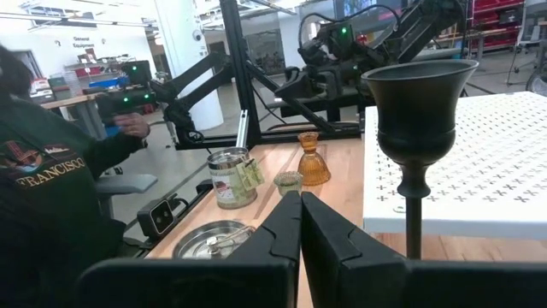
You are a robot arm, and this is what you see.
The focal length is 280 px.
Query: Is the target, the black holder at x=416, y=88, left or right of where the fingers are? Reply in plain English.
Result: Right, that's it.
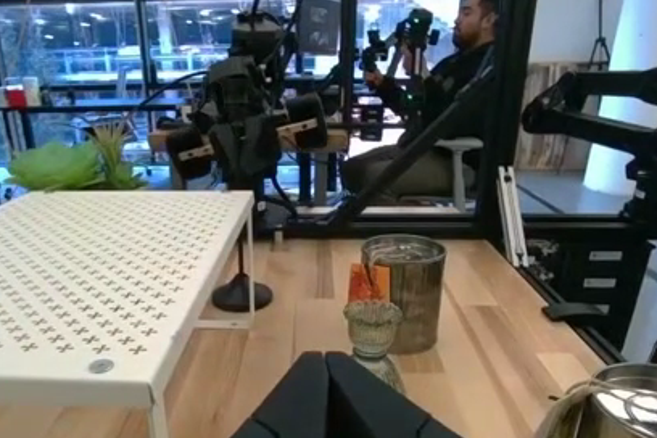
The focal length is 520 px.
Query: Is the target, the small orange tag, left or right of where the fingers are? Reply in plain English.
Result: Right, that's it.
